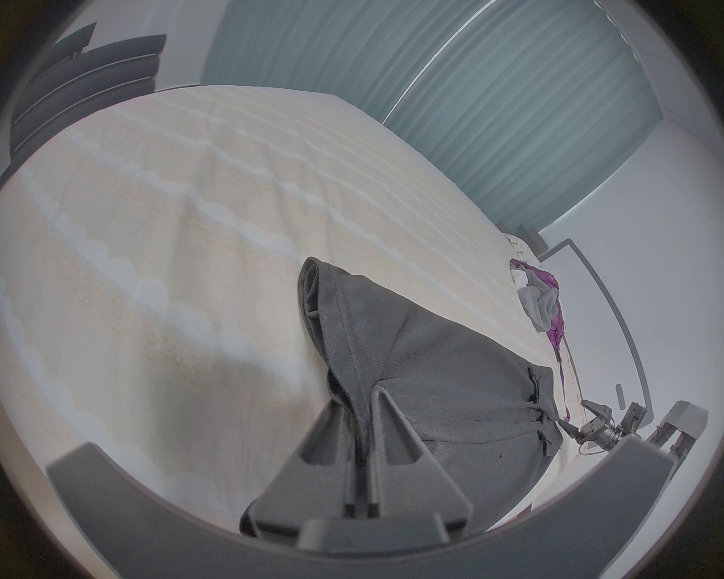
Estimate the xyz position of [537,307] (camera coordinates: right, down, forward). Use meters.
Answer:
(0.564, 0.055, 0.491)

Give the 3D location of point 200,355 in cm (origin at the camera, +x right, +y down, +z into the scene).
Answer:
(-7.8, 3.2, 7.6)

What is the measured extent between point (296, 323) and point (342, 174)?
0.23m

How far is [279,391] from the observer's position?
9.1cm

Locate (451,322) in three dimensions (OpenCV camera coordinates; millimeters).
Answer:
(91, 33, 186)

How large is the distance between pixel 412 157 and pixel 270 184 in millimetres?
775

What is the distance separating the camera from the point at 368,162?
13.64 inches

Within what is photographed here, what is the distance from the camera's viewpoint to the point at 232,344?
0.09 metres

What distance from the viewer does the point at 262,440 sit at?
2.88 inches

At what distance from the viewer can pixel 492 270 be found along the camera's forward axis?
460 millimetres

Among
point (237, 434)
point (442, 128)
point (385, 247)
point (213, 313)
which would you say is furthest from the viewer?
point (442, 128)

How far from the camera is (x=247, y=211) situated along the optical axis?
133 mm

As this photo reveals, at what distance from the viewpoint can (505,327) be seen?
1.059ft

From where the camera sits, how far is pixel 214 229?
110 mm

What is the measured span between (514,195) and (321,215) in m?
1.90

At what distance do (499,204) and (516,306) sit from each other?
1460 mm

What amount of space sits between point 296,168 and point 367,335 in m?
0.21

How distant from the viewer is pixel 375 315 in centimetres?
13.3

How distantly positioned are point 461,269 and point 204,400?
0.36 m

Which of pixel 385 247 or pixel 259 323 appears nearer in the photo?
pixel 259 323

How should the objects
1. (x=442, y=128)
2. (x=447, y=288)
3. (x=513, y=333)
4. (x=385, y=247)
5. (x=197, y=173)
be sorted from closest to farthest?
(x=197, y=173) < (x=385, y=247) < (x=447, y=288) < (x=513, y=333) < (x=442, y=128)

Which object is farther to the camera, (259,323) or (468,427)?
(468,427)

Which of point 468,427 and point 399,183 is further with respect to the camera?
point 399,183
